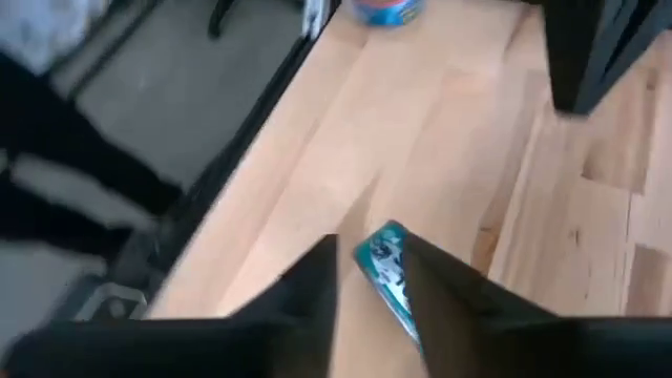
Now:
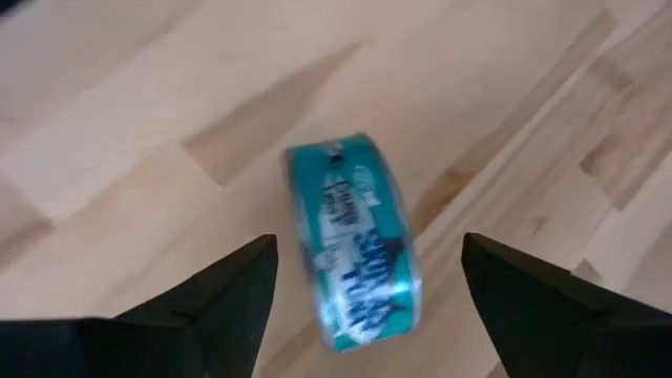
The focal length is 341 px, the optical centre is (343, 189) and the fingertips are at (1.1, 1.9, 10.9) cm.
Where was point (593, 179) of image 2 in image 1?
[600, 181]
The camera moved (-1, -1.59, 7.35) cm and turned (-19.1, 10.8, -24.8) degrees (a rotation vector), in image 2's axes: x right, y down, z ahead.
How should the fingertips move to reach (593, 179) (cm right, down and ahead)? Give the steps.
In image 1: (600, 181)
Lens distortion: small
Without the rotation = (600, 181) rotated by (19.1, -10.8, 24.8) degrees = (520, 161)
Shift in x = 520 - 593 = -73 px
Pixels from centre = 520 - 343 = 177 px
Depth = (focal length * move right - pixels from centre * move ahead) / shift = (341 * (-1) - 177 * 7.35) / (-73) = (-341 - 1300.95) / (-73) = -1641.95 / (-73) = 22.5 cm
Right of the camera ~ 16.7 cm
Down from the camera ~ -0.7 cm
Offset = (right, down, depth) - fingertips = (16.7, -0.7, 22.5) - (1.1, 1.9, 10.9) = (15.6, -2.6, 11.6) cm
If I closed now, would that point be between the fingertips? no
